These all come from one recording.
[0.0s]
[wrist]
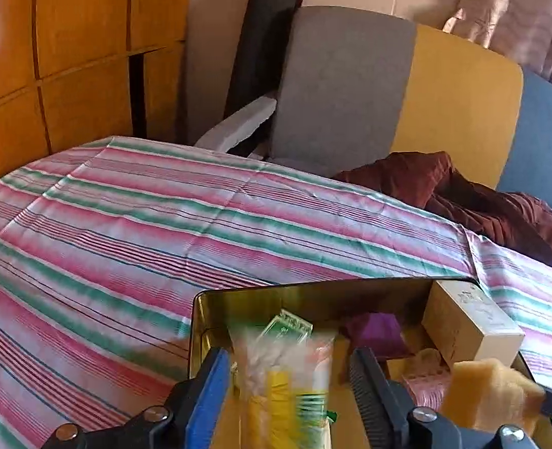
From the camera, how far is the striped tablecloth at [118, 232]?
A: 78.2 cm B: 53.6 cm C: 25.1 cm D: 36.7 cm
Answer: D
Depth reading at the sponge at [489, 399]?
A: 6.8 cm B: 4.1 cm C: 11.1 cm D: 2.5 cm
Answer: C
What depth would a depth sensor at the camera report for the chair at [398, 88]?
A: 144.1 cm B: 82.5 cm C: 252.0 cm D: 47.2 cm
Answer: B
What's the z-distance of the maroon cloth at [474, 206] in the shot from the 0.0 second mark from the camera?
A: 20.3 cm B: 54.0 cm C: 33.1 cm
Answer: B
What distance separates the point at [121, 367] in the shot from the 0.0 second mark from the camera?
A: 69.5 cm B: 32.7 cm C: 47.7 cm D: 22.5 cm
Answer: D
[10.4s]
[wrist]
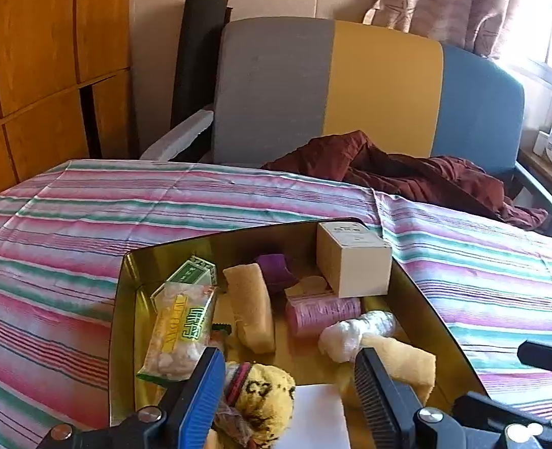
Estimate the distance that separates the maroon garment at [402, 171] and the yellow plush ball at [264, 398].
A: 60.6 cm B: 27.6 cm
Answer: A
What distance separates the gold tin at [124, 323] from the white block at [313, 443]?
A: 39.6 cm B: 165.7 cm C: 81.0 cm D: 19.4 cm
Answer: D
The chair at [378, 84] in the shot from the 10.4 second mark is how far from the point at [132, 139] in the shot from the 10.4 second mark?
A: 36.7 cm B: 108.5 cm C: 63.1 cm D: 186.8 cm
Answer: B
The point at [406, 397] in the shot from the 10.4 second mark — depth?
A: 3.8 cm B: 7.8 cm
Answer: B
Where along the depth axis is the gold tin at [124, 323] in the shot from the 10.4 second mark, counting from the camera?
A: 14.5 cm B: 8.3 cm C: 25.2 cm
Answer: C
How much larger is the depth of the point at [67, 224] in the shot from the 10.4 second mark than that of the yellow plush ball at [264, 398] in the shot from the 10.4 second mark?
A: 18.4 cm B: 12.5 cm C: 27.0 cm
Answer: C
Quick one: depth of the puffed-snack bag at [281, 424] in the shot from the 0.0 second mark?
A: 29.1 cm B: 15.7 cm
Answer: B
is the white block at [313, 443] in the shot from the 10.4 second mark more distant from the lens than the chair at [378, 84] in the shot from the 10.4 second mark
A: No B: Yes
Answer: A
